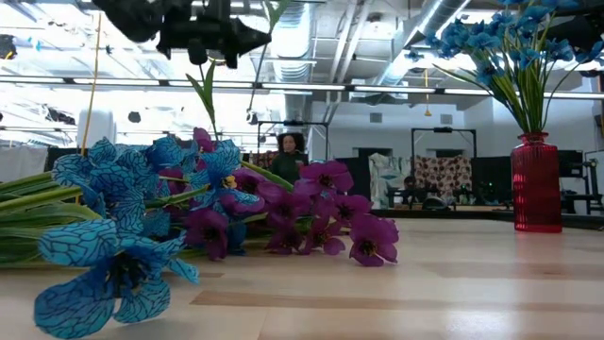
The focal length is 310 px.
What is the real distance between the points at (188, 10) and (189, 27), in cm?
4.9
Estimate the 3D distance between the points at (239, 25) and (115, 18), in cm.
21.3
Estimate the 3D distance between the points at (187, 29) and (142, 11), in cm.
8.2
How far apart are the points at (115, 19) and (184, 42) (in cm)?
11.5
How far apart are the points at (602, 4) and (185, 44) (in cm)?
63.9
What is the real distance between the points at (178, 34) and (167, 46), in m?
0.034
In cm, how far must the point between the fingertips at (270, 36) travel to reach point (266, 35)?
1.1
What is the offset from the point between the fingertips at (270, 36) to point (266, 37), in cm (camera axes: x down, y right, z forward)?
0.6, -0.7, -0.8
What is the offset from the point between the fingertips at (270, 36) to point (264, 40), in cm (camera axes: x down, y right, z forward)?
1.0, -1.1, -0.5
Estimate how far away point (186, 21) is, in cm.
58.6
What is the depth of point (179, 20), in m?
0.585
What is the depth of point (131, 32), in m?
0.548
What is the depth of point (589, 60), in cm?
47.7
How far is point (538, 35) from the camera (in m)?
0.453
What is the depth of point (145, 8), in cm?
52.9
